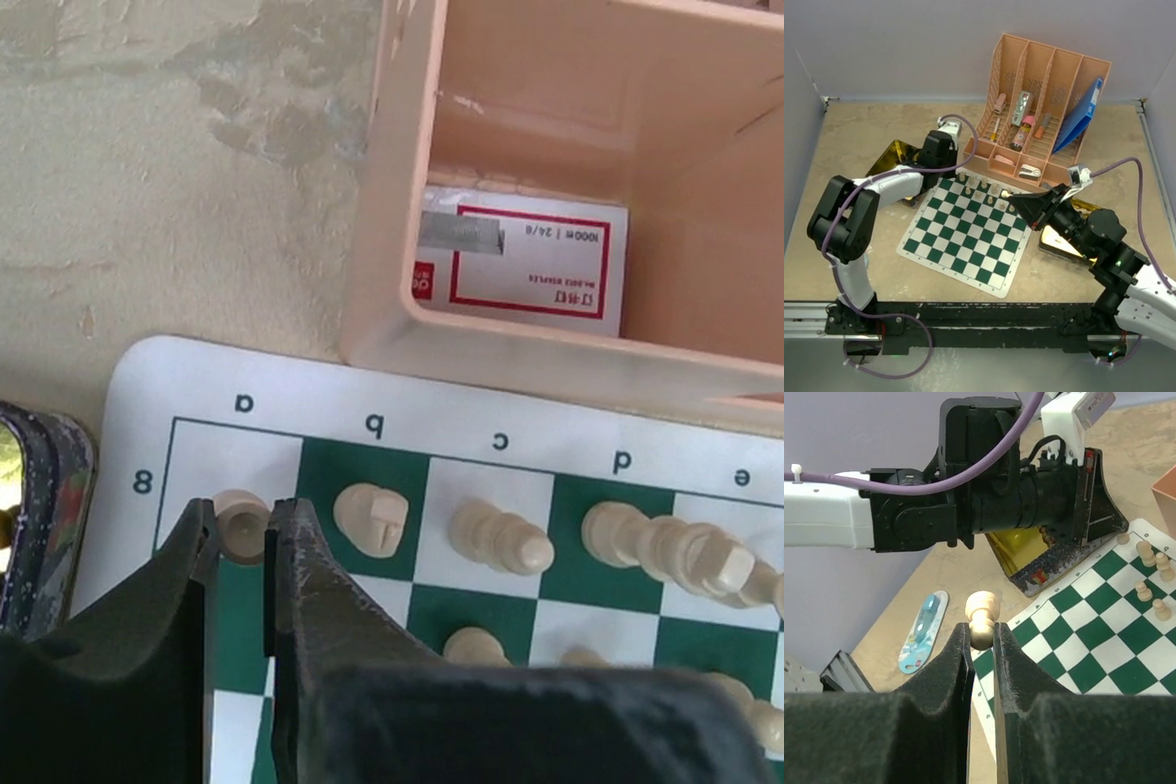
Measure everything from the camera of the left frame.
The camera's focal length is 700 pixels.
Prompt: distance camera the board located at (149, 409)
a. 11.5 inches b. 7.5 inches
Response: b

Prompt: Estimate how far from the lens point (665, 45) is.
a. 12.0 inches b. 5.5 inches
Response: b

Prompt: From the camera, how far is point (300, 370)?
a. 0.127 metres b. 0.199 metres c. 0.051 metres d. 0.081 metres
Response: b

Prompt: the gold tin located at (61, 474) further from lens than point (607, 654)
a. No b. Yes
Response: a

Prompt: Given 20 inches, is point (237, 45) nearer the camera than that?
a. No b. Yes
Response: b

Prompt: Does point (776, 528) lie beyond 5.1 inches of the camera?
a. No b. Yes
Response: b

